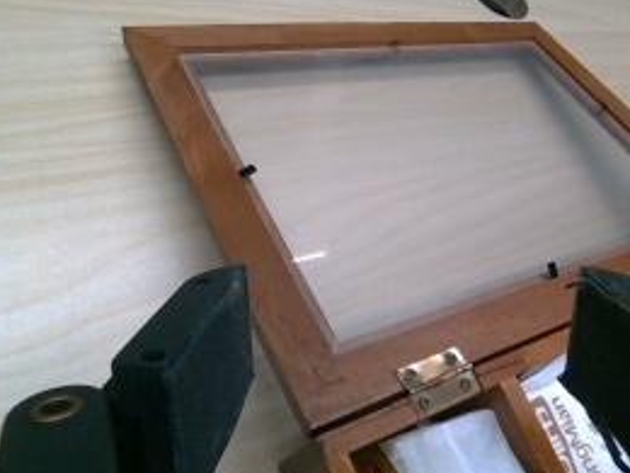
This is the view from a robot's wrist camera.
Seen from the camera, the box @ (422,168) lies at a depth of 270mm.
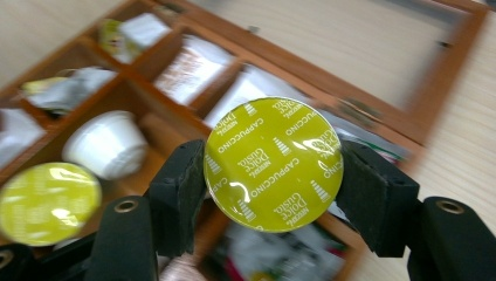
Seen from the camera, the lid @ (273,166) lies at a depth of 79mm.
